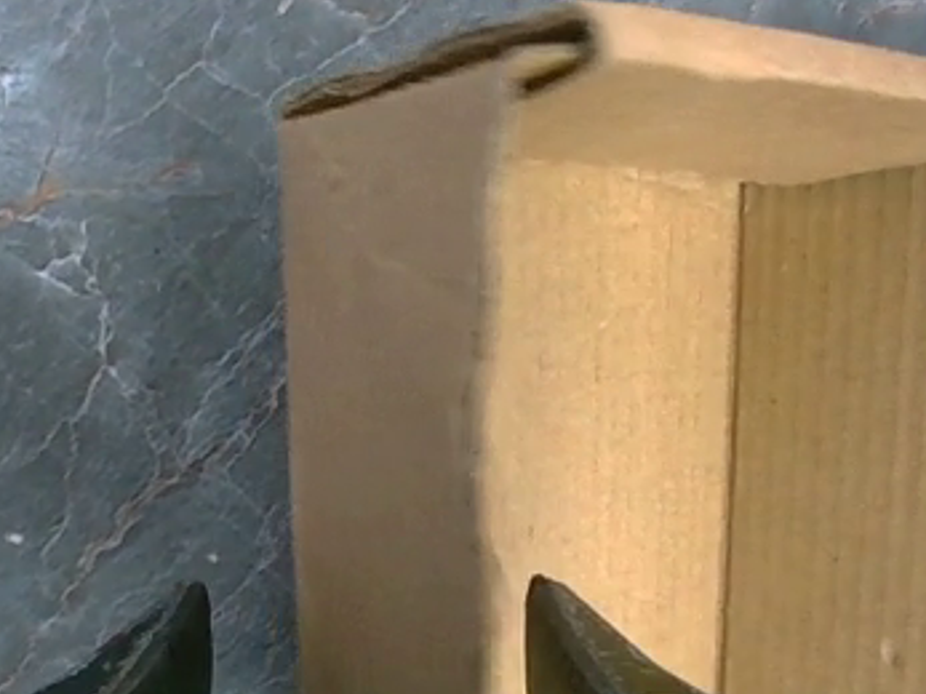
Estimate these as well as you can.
Tell me the along-axis distance from the gripper's tips to the plain brown cardboard box located at [764, 337]. Use a full sentence.
To be level with the plain brown cardboard box located at [764, 337], the gripper must still advance 49 mm.
Would you need to slide right to line up with the plain brown cardboard box located at [764, 337]?
yes
